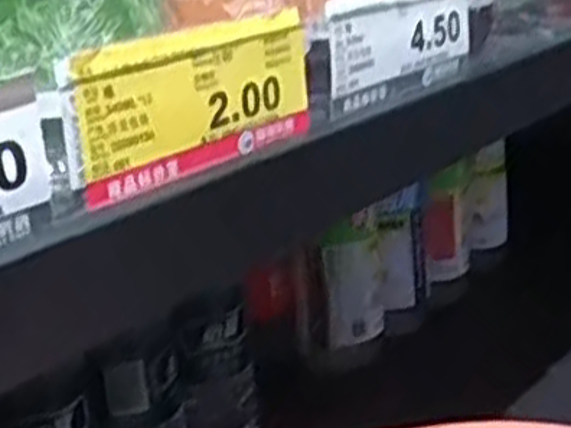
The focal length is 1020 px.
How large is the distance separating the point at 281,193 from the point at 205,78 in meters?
0.43

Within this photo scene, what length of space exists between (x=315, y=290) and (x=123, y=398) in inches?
8.48

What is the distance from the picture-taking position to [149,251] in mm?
586

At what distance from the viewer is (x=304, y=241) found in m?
0.74

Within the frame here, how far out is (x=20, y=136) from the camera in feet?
0.80

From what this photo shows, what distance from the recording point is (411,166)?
768mm

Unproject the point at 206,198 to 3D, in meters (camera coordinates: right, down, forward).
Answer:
(-0.049, -0.010, 0.637)

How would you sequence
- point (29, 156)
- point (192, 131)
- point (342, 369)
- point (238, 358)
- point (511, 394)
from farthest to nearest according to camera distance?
1. point (511, 394)
2. point (342, 369)
3. point (238, 358)
4. point (192, 131)
5. point (29, 156)

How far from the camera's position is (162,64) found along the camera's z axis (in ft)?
0.90

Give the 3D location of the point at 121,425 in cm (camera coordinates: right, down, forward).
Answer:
(-9.1, 11.8, 57.5)

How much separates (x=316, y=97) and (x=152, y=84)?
80 millimetres

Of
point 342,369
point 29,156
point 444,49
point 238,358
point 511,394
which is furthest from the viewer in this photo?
point 511,394

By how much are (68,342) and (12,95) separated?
0.33m

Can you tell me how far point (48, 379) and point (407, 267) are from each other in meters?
0.34

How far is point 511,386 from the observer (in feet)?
3.39

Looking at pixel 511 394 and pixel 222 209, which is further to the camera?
pixel 511 394

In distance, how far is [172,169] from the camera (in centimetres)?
28.3

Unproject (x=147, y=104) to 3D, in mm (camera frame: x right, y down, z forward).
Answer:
(-36, -29, 271)

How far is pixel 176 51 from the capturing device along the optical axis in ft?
0.91

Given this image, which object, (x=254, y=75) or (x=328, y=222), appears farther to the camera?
(x=328, y=222)

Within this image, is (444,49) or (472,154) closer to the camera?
(444,49)

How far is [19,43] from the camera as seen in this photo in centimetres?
26.1

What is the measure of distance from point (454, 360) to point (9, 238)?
810 mm
